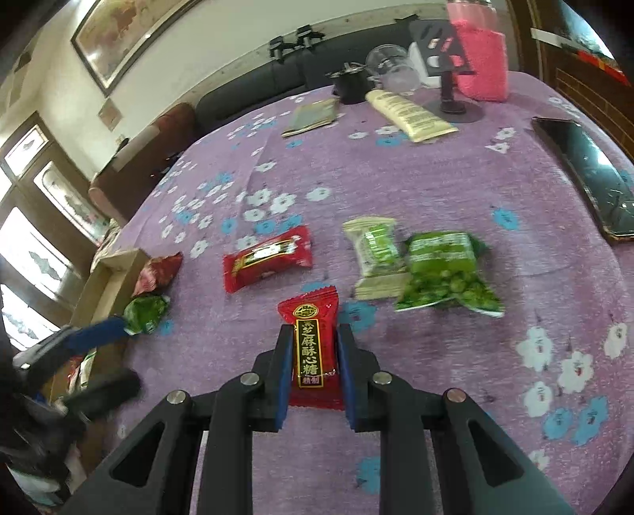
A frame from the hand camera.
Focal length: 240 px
[INFO] depth reading for the red candy packet at (x=312, y=345): 0.108 m
[INFO] straight-line distance the table at (x=436, y=179) to the red candy packet at (x=312, y=345): 0.152 m
[INFO] real distance the spot at (x=204, y=330) to the purple tablecloth at (x=456, y=191): 0.216 m
[INFO] the table at (x=436, y=179) depth: 0.164 m
[INFO] the purple tablecloth at (x=456, y=191) depth from viewpoint: 0.150 m
